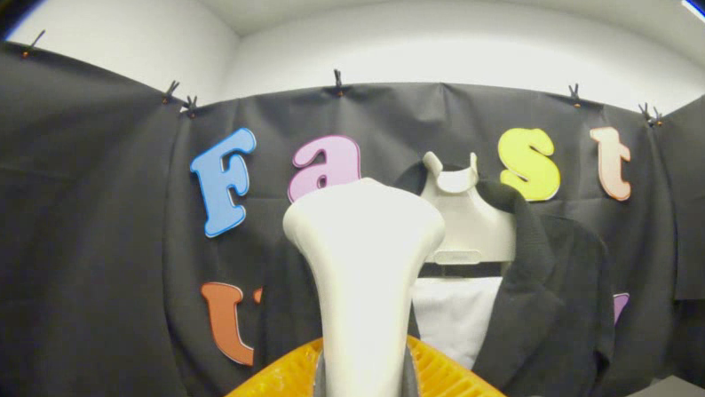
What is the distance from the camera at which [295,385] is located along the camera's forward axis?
0.277 feet

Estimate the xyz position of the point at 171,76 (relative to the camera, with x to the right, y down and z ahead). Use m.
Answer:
(-0.895, -0.715, 1.069)

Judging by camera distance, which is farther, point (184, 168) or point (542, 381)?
point (184, 168)

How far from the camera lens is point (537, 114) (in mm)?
719

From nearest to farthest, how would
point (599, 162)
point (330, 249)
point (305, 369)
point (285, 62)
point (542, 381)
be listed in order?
point (305, 369), point (330, 249), point (542, 381), point (599, 162), point (285, 62)

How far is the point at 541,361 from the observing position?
0.192 m

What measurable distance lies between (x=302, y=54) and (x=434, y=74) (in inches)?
27.02

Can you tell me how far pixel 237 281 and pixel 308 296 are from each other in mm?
560

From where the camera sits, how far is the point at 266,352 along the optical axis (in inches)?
10.06

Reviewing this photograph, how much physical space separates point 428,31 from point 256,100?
2.700ft

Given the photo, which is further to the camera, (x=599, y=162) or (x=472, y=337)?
(x=599, y=162)

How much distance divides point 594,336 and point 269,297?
375 mm

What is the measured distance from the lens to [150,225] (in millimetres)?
701

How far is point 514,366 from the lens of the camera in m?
0.189

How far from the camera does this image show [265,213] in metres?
0.767

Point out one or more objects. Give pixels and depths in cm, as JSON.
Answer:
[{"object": "steamer", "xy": [361, 328], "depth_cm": 10.5}, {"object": "jacket", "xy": [548, 301], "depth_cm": 20.9}, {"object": "mannequin", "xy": [462, 225], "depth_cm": 28.0}]

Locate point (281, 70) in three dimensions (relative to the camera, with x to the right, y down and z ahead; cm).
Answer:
(-35.3, -72.3, 123.6)

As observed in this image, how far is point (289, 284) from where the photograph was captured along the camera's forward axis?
0.914ft
